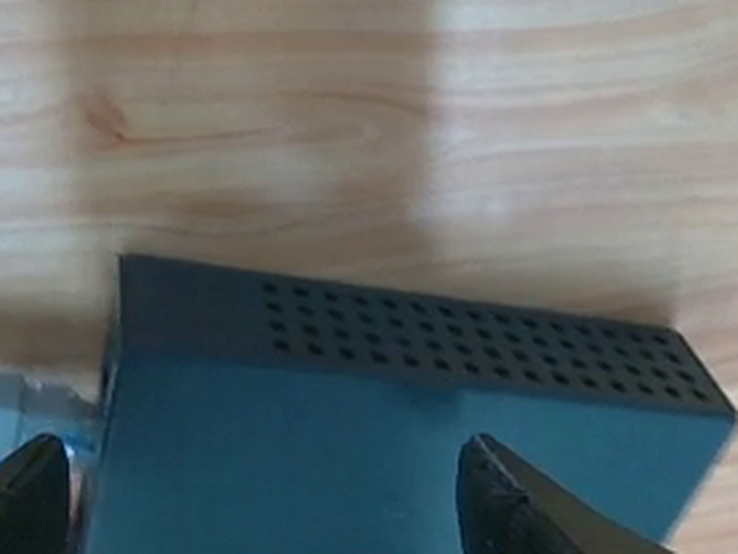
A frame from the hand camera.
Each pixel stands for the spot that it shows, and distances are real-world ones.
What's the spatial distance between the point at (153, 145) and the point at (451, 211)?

about 48 millimetres

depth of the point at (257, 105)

about 150 millimetres

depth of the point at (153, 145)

about 150 millimetres

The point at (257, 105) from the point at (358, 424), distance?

about 49 millimetres

